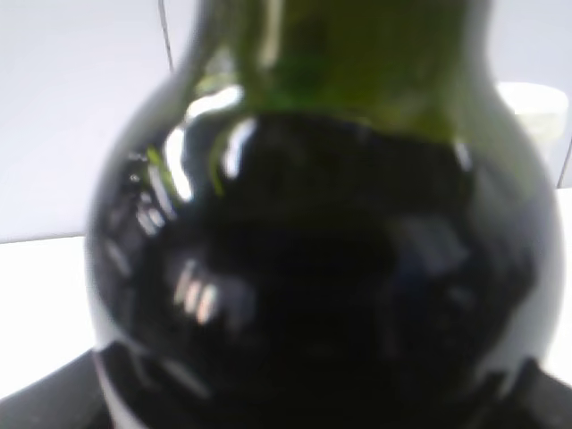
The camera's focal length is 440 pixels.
Work out how far pixel (x=21, y=367) is from the camera's viewpoint. Tell me briefly.
Seen from the camera, pixel (x=21, y=367) lies at a depth of 28.3 cm.
pixel (x=47, y=405) or pixel (x=57, y=220) nearer to camera
Tell me briefly.
From the camera's viewpoint, the closer of pixel (x=47, y=405) and pixel (x=57, y=220) is pixel (x=47, y=405).
What's farther from the viewpoint: pixel (x=62, y=308) or pixel (x=3, y=191)? Tell me briefly.
Of pixel (x=62, y=308) and pixel (x=3, y=191), the more remote from the camera is pixel (x=3, y=191).
Along the viewing direction, how far away is pixel (x=67, y=196)? Tell me briefly.
The distance between the lens and pixel (x=67, y=196) is 43.4 cm.
Tell me how far into the scene pixel (x=71, y=13) sits, measured from the camera. Tell me briefly.
Pixel (x=71, y=13) appears at a camera distance of 36.2 cm.
Any idea how far pixel (x=47, y=405) is from pixel (x=57, y=220)? Tell me briefly.
Pixel (x=47, y=405) and pixel (x=57, y=220) are 42.1 cm apart.
Give me the direct distance from pixel (x=71, y=13) to pixel (x=21, y=367). Tell me briefly.
The segment joining pixel (x=71, y=13) and pixel (x=21, y=367) has a length of 27.2 cm.
